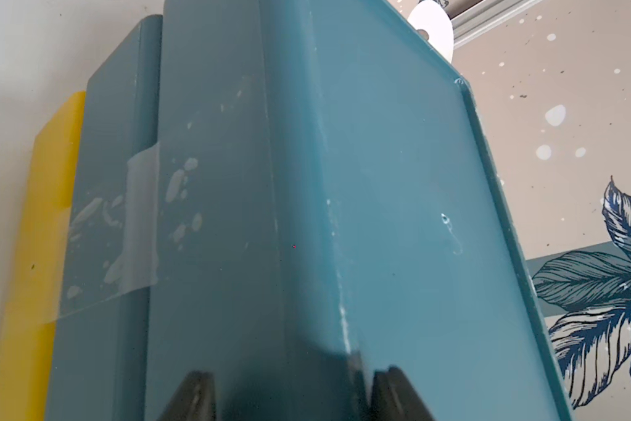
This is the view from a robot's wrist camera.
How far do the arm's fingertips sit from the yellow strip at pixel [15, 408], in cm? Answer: 15.1 centimeters from the fingertips.
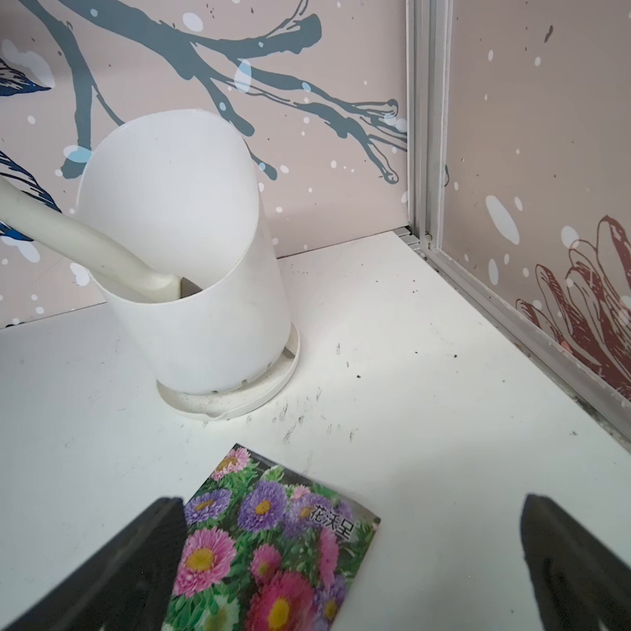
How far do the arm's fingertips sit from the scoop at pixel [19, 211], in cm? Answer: 21.7 centimeters from the fingertips.
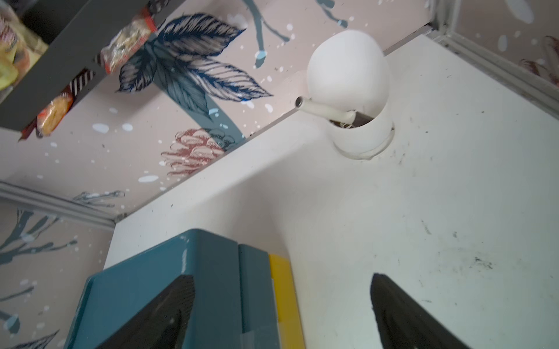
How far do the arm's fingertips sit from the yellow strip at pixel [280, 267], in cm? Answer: 24.7 centimeters from the fingertips.
